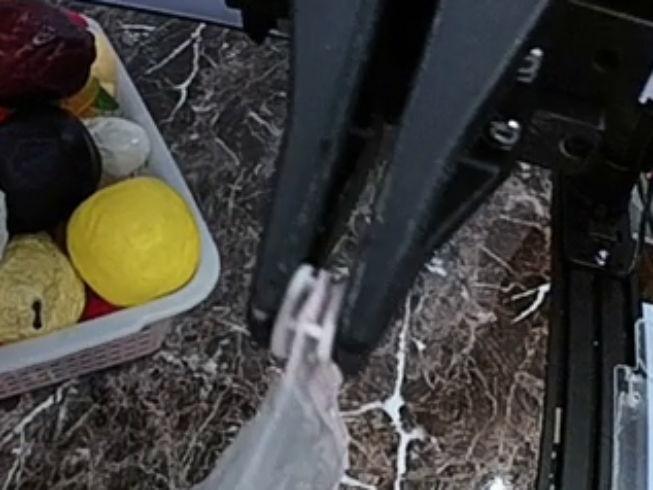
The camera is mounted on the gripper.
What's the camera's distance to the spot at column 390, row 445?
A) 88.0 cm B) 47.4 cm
B)
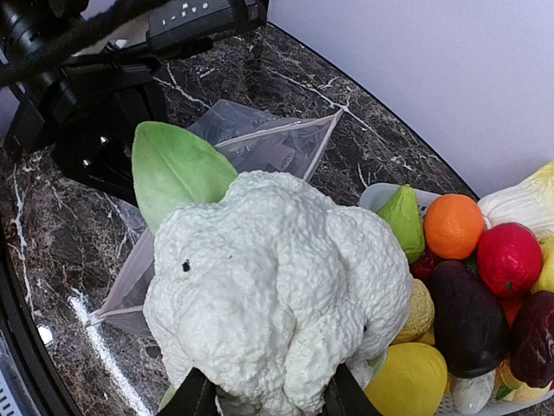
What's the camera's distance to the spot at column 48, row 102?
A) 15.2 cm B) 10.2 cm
B)
